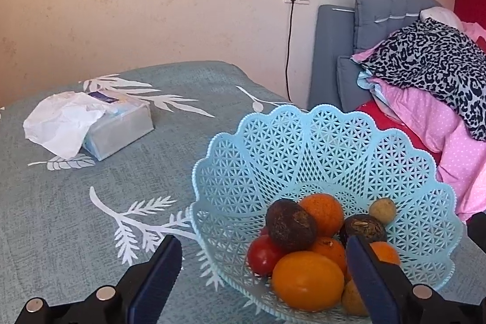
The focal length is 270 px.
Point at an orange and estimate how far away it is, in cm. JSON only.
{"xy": [322, 213], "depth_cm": 19.7}
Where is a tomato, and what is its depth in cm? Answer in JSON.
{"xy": [262, 258], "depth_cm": 17.1}
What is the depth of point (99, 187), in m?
0.246
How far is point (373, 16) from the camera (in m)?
1.245
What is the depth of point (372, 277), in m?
0.083
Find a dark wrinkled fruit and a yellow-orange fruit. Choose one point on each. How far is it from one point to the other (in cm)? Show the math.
Dark wrinkled fruit: at (291, 226), depth ≈ 16.7 cm
Yellow-orange fruit: at (307, 281), depth ≈ 14.3 cm
Gap in the image plane ≈ 2.8 cm
Depth gap = 16.7 - 14.3 = 2.4 cm
Straight-line distance = √(gap in the image plane² + depth gap²) = √(2.8² + 2.4²) = 3.7 cm
